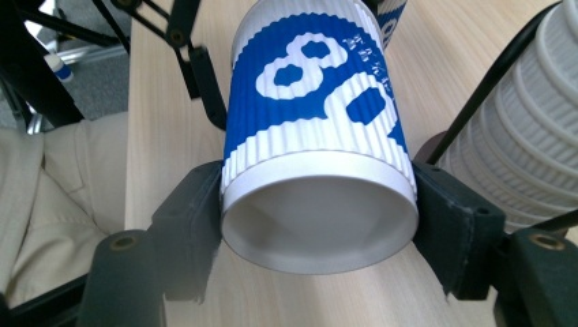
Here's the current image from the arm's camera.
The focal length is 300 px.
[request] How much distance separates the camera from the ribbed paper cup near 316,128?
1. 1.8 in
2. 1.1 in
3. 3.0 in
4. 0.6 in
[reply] 3.
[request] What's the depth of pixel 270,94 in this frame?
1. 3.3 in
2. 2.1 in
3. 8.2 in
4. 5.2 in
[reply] 1.
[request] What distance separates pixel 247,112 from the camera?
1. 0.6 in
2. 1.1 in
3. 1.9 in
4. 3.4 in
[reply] 4.
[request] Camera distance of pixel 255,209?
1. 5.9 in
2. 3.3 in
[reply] 2.
